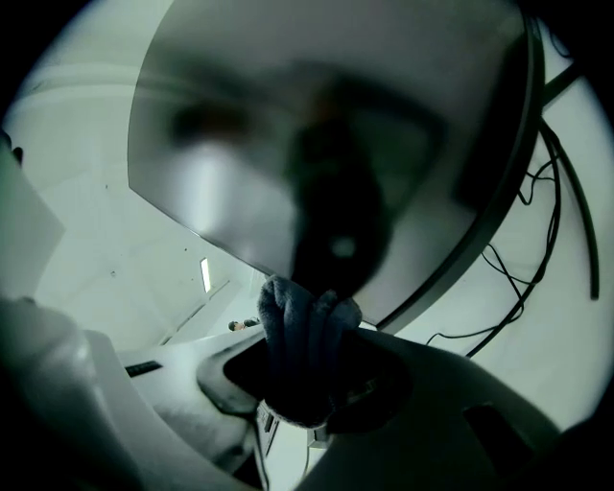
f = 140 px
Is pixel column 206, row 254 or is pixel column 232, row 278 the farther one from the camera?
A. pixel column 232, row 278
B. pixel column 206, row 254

A

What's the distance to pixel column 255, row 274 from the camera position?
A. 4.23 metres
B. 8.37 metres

A

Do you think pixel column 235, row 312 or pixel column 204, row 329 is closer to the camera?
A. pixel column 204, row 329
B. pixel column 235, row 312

A

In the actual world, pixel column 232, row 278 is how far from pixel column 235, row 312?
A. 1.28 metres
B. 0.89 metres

A

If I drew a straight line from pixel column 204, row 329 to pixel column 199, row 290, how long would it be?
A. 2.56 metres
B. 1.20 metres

B

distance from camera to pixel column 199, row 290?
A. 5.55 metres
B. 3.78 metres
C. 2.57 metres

B

